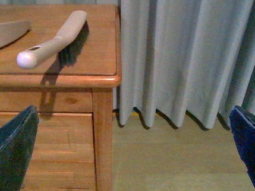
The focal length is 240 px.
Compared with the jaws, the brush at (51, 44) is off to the left.
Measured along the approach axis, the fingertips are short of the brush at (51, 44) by 25.1cm.
